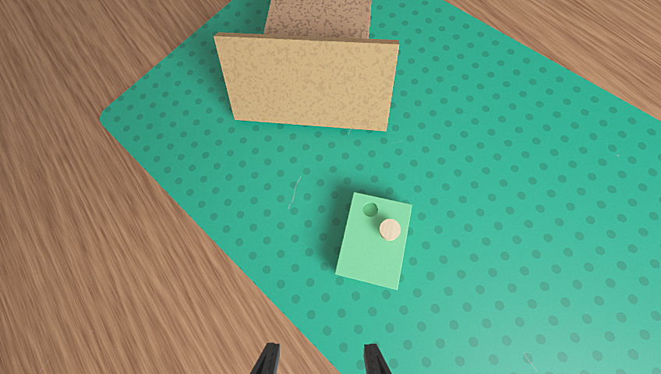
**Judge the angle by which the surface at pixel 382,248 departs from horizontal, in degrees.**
0°.

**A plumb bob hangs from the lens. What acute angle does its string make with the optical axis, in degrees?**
17°.

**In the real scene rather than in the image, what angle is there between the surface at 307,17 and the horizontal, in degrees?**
0°.

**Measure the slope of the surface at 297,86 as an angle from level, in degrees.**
59°.

